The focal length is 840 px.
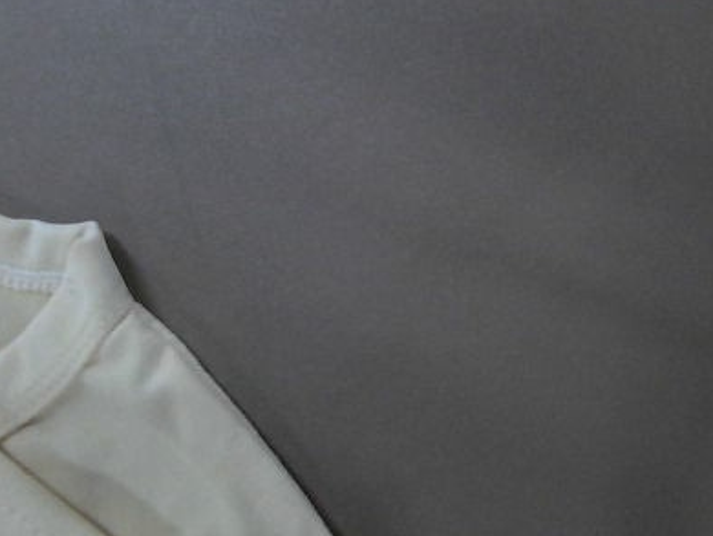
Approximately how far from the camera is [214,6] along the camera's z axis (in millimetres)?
190

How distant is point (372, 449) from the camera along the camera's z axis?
0.583 ft

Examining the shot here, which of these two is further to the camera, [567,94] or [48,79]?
[48,79]

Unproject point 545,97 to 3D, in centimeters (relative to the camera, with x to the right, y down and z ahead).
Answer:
(3.8, -3.4, 17.5)

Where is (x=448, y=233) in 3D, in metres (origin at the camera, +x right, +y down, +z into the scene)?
(0.019, -0.007, 0.177)

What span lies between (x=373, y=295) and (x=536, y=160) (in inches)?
1.70

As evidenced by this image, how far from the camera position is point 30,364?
0.191m

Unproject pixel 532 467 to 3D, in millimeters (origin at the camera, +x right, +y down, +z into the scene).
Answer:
(35, 40, 171)

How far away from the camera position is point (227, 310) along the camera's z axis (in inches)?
7.30

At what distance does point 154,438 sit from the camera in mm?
184

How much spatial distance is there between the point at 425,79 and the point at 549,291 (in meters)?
0.051

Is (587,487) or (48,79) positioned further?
(48,79)

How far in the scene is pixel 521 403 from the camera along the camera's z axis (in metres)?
0.172

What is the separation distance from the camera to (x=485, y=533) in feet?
0.565

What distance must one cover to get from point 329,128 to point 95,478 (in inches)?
3.69

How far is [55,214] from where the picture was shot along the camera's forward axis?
19.5 centimetres

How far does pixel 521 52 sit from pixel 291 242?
62 mm

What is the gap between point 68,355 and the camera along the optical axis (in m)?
0.189

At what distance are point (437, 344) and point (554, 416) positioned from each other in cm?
2.7

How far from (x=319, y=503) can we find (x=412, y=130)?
0.268ft
